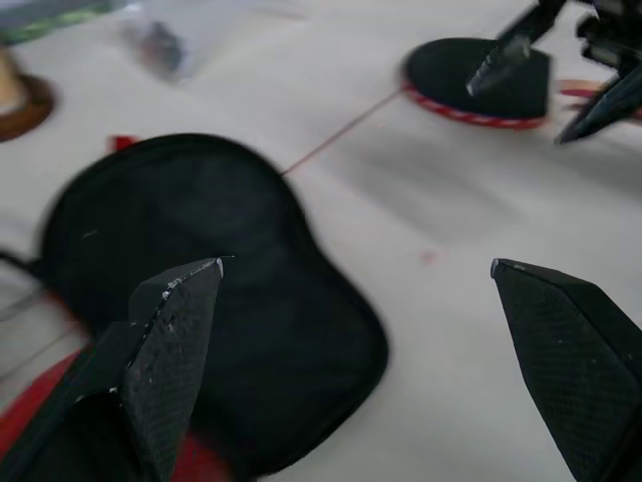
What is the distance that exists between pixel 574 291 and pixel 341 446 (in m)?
0.160

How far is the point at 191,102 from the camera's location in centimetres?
37.5

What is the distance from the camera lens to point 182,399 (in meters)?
0.075

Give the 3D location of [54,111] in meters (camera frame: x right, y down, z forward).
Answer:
(-0.251, -0.124, 0.370)

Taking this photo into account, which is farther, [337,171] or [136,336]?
[337,171]

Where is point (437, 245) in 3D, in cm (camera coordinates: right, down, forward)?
(7.9, 0.2, 26.6)

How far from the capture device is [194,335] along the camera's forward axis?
82 millimetres

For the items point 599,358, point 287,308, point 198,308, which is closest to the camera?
point 599,358

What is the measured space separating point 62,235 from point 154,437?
25.7 centimetres

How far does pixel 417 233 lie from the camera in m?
0.273

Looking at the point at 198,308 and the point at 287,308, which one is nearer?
the point at 198,308

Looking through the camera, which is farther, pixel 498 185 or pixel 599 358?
pixel 498 185

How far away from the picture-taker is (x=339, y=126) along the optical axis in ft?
1.146

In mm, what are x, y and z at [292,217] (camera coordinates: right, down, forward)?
(-20, -18, 278)

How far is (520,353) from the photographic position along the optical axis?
0.284 ft

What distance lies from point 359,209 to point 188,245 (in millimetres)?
122

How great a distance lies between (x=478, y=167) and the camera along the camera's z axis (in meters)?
0.313

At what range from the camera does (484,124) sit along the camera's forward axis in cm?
34.4

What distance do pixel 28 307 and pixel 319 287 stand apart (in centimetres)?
18.1

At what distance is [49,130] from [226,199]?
0.649ft

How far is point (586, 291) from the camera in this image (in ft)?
0.233

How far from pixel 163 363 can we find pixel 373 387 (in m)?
0.164

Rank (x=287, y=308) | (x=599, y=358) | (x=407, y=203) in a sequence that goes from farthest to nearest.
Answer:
(x=407, y=203) → (x=287, y=308) → (x=599, y=358)
